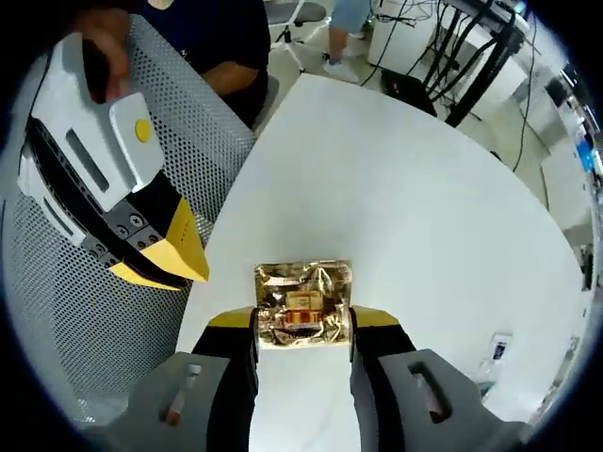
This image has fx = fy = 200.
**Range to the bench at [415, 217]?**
15cm

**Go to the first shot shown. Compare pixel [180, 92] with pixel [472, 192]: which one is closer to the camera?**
Pixel [180, 92]

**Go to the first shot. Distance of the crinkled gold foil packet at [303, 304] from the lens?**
13cm

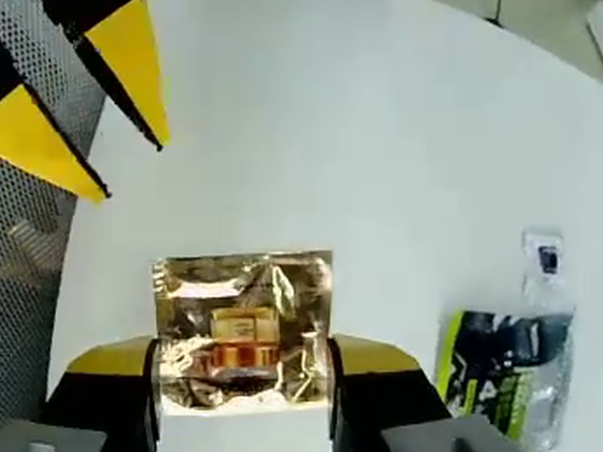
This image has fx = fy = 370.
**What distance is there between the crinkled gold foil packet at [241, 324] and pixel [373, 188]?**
13cm

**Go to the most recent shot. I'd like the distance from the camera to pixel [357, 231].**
21cm

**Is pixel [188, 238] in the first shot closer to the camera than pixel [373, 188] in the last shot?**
Yes

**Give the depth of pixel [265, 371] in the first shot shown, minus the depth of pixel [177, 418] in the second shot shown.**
-5cm

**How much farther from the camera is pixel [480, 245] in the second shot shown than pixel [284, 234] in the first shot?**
9cm

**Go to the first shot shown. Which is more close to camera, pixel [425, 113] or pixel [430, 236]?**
Pixel [430, 236]

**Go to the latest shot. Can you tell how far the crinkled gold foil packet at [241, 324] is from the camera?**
14cm

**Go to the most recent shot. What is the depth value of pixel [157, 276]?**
13cm

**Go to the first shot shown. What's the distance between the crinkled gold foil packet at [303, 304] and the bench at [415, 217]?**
11cm

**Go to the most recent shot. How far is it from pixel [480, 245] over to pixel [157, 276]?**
21cm

